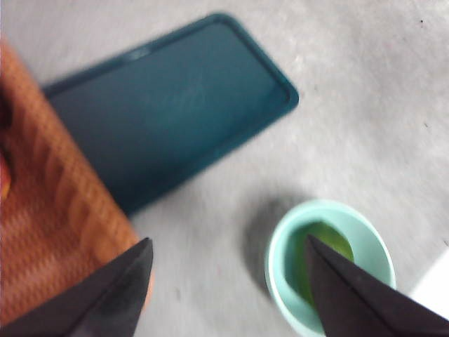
For the wicker basket at [64, 227] to be centred across the width of the image, it must move to the right.
For the wicker basket at [64, 227] to get to the bowl at [372, 256], it must be dragged across the image to the right.
